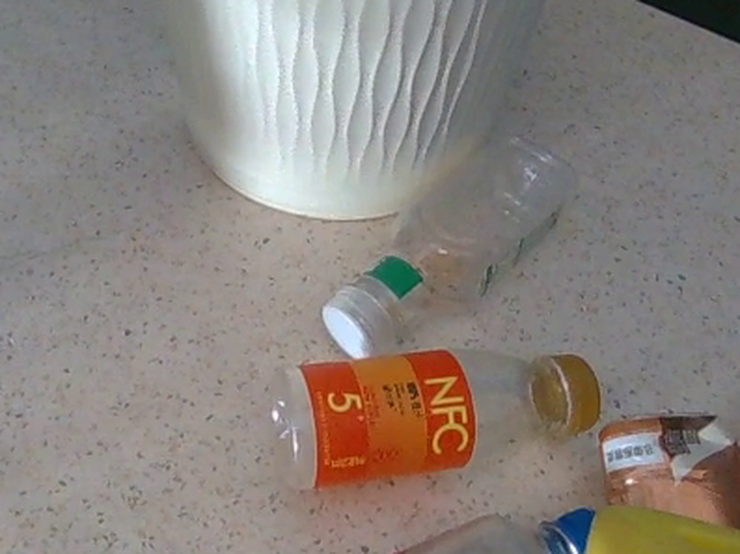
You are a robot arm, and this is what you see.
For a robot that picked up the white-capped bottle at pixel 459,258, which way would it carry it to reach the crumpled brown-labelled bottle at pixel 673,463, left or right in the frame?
right
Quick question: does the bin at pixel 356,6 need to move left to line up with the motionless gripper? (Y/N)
Y
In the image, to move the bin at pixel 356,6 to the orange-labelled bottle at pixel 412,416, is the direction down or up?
down
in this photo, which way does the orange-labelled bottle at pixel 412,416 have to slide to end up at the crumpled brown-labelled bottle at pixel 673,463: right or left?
right
